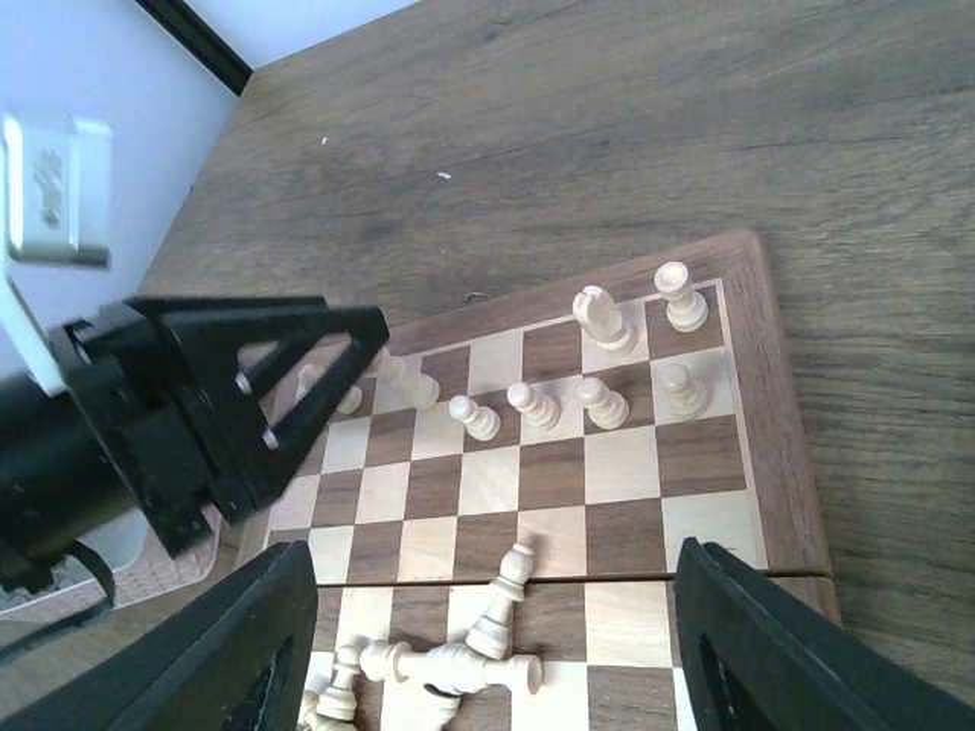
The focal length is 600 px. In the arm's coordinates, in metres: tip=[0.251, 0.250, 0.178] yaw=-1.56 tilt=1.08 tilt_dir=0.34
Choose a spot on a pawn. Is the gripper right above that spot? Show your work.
Pawn: at (607, 407)
Spot straight below the gripper: (723, 662)
Gap right in the picture ≈ -0.019 m
Gap up in the picture ≈ 0.091 m
Picture right, in the arm's axes = (cos(yaw), sin(yaw)) = (cos(-1.56), sin(-1.56)) = (0.011, -1.000)
Picture up, in the arm's axes = (-sin(yaw), cos(yaw)) = (1.000, 0.011)
Move = gap right * picture right + gap up * picture up = -0.019 * (0.011, -1.000) + 0.091 * (1.000, 0.011) = (0.091, 0.020) m
Target = tip + move = (0.251, 0.250) + (0.091, 0.020) = (0.342, 0.270) m
Length of the move = sqrt(0.091^2 + 0.020^2) = 0.093 m
Lined up (within 0.02 m)? 0.093 >= 0.02, so no
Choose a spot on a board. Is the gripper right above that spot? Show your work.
Board: at (398, 498)
Spot straight below the gripper: (723, 662)
Gap right in the picture ≈ -0.132 m
Gap up in the picture ≈ 0.075 m
Picture right, in the arm's axes = (cos(yaw), sin(yaw)) = (cos(-1.56), sin(-1.56)) = (0.011, -1.000)
Picture up, in the arm's axes = (-sin(yaw), cos(yaw)) = (1.000, 0.011)
Move = gap right * picture right + gap up * picture up = -0.132 * (0.011, -1.000) + 0.075 * (1.000, 0.011) = (0.074, 0.133) m
Target = tip + move = (0.251, 0.250) + (0.074, 0.133) = (0.325, 0.383) m
Length of the move = sqrt(0.074^2 + 0.133^2) = 0.152 m
Lined up (within 0.02 m)? 0.152 >= 0.02, so no
